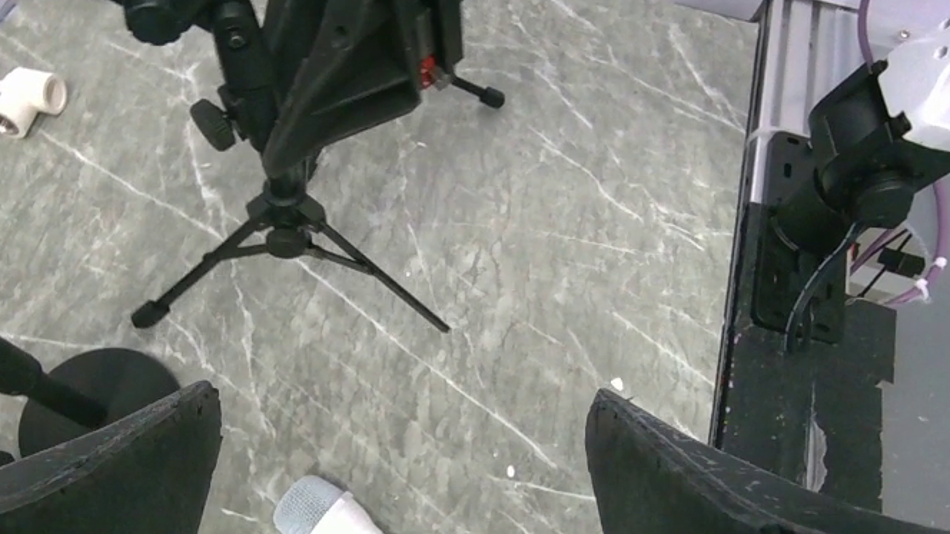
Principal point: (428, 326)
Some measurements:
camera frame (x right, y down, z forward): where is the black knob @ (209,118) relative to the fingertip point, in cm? (-8.5, -10.4, 10.7)
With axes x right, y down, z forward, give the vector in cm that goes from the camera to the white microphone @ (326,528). (-6.2, 12.3, 37.3)
